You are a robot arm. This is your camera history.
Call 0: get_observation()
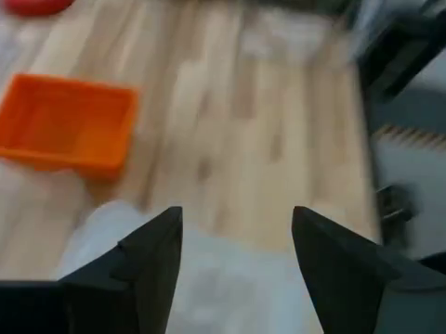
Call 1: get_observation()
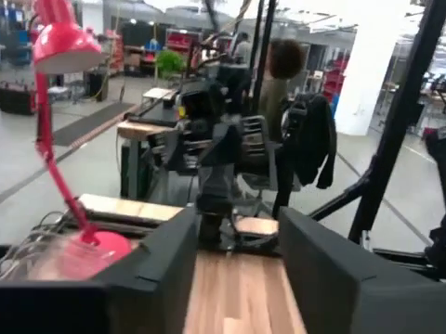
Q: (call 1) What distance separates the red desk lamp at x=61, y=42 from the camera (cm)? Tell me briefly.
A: Looks like 49.7 centimetres.
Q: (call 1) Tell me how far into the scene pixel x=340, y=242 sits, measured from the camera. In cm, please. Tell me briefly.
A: 7.7 centimetres from the camera.
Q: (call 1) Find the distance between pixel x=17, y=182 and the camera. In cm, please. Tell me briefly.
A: Around 276.2 centimetres.
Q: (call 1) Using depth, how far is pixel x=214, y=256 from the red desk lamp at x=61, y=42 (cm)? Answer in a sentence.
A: It comes to 55.8 centimetres.
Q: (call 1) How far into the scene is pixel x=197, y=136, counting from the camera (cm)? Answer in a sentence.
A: I'd say 45.4 centimetres.
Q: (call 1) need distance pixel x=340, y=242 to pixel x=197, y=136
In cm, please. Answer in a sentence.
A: My estimate is 38.8 centimetres.
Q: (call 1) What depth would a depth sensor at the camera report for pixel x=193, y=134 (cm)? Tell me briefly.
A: Close to 45.3 centimetres.
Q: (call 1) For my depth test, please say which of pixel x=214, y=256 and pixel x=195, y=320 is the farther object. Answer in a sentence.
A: Pixel x=214, y=256 is the farther one.
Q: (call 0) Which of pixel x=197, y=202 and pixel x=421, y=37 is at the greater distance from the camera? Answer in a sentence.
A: Pixel x=421, y=37 is further away.
